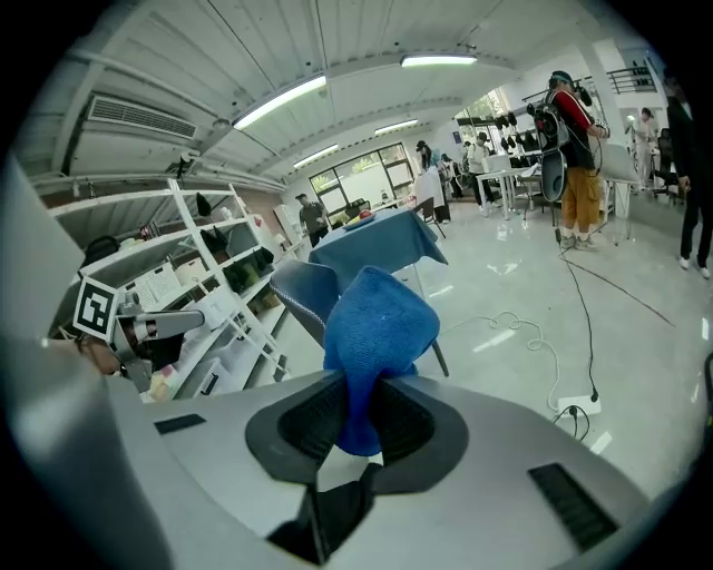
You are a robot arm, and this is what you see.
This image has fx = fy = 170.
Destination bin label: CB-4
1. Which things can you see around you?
I can see a blue cloth, a chair, a table with a tablecloth, white shelves, a black-and-white square marker, a power strip with cables, ceiling lights, windows and several people.
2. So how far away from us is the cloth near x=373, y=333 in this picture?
10 centimeters
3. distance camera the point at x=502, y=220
203 centimeters
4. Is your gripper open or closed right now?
Closed on a blue cloth
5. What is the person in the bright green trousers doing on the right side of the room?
The trousers are mustard-yellow rather than bright green, and the person wearing them is standing with bulky gear on their back.
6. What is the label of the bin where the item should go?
The item should go in the bin labelled CB-4.
